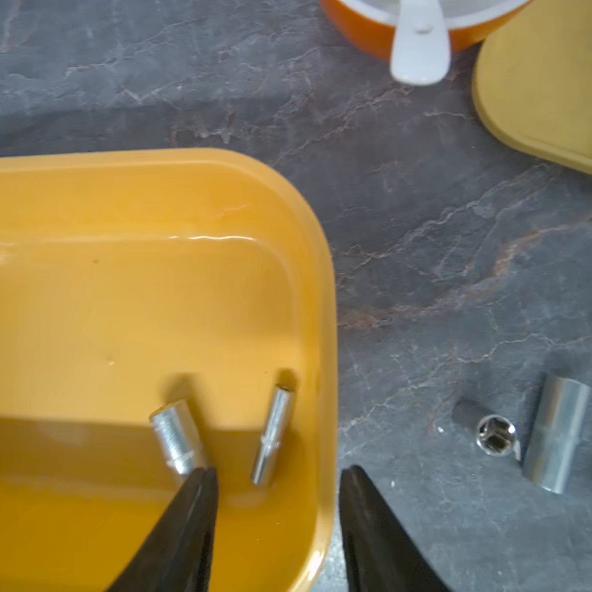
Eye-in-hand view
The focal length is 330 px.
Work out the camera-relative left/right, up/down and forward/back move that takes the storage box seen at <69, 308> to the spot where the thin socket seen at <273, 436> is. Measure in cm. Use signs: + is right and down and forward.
11.8, 6.0, -2.3
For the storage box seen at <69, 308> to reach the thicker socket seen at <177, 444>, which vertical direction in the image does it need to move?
down
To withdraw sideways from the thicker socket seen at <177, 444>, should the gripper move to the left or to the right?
right
